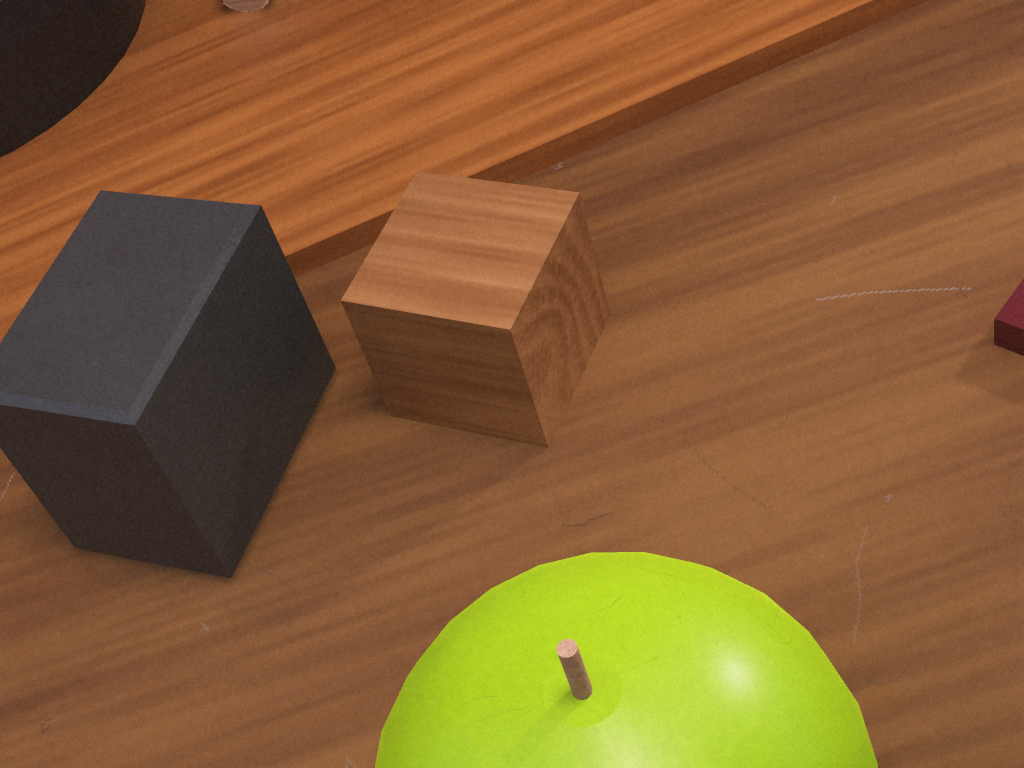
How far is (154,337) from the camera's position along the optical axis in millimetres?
272

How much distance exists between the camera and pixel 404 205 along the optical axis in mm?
303

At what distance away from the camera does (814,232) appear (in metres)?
0.32

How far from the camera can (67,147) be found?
382mm

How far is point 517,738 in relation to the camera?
0.641 ft

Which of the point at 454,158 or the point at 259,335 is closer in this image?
the point at 259,335

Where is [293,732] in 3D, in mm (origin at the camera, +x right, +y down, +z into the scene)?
(-37, 59, 275)

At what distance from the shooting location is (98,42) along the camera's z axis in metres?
0.39

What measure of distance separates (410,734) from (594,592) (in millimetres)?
30

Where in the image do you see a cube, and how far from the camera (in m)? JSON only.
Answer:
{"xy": [480, 306], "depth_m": 0.282}

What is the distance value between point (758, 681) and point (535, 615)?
0.03 metres

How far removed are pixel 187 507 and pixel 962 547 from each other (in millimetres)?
132

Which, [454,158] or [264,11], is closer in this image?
[454,158]

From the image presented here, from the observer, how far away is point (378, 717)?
27.3 cm

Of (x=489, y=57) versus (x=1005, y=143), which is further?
(x=489, y=57)

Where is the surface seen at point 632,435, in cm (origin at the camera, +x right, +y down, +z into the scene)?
(2.2, 1.0, 30.0)

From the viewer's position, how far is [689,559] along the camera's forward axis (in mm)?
280

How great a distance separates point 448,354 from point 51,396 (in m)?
0.07
